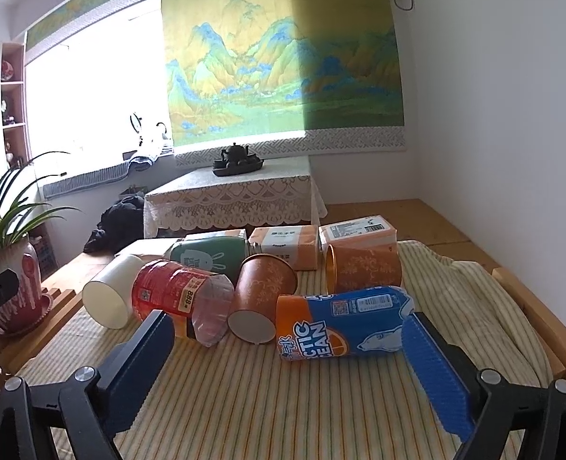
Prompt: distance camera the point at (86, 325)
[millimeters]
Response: 335

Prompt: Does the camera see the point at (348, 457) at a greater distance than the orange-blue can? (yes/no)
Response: no

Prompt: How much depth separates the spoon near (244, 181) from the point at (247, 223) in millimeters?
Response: not in view

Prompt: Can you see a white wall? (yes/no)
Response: yes

